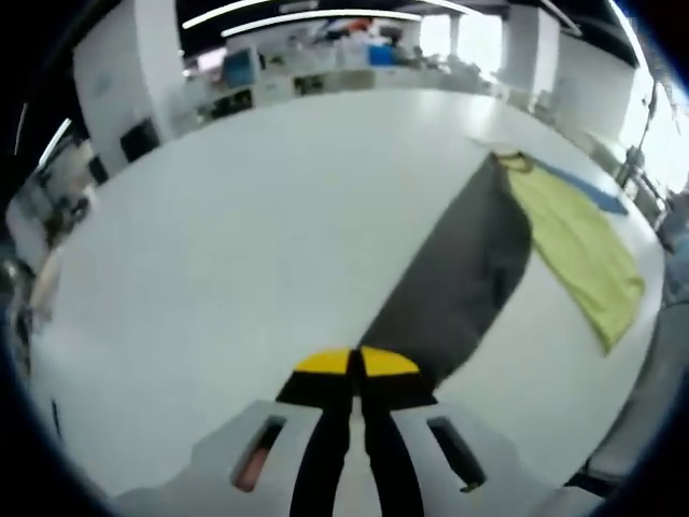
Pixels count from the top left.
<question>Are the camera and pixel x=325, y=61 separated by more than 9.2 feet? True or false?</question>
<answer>False</answer>
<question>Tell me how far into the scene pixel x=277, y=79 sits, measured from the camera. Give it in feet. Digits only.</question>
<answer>5.0</answer>
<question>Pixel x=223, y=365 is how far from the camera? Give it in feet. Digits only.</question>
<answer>0.6</answer>
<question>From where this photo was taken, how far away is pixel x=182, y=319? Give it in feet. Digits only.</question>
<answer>0.7</answer>
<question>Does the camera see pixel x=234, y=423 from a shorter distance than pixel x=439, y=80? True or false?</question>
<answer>True</answer>
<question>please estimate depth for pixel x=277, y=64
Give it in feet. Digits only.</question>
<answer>12.1</answer>
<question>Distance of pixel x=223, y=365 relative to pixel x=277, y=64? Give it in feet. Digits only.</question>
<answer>19.2</answer>
